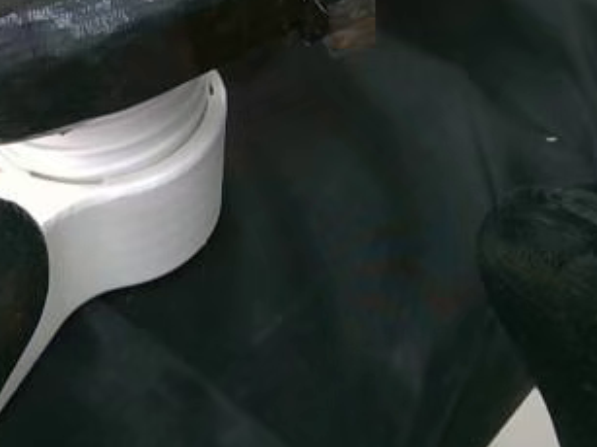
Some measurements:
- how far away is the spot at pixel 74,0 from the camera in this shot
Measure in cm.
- 10.3 cm.
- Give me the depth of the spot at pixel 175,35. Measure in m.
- Its depth is about 0.107 m.
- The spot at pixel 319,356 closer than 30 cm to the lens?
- Yes.
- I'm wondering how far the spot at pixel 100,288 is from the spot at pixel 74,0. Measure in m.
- Estimated: 0.070 m.
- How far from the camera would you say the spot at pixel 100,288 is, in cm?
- Looks like 15.7 cm.
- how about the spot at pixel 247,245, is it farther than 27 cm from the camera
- No.
